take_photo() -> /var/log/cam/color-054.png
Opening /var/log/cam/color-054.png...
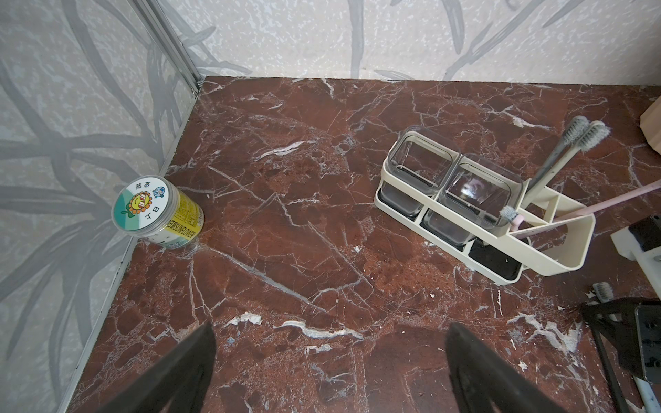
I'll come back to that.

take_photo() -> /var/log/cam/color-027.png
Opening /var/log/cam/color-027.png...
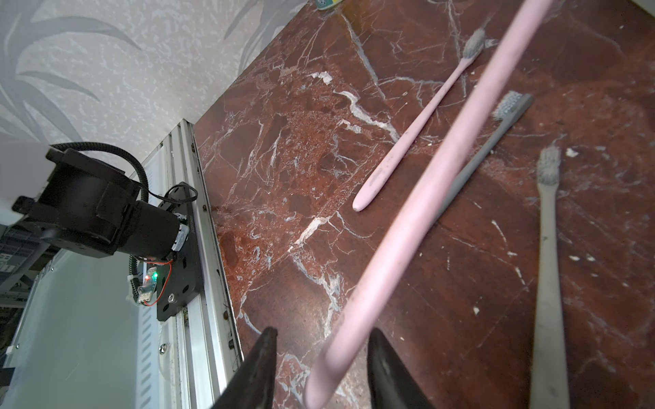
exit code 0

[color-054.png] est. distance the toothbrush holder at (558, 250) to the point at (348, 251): 25.9 cm
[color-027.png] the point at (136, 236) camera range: 26.5 cm
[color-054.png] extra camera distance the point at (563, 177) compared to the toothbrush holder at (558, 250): 12.2 cm
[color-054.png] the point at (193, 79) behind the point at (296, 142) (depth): 9.0 cm
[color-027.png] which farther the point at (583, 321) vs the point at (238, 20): The point at (238, 20)
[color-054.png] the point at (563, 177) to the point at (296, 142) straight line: 47.7 cm
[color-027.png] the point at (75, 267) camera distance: 49.3 cm
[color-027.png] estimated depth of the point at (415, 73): 24.1 cm
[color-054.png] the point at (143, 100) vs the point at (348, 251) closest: The point at (348, 251)
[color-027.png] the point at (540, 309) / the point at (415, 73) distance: 21.6 cm
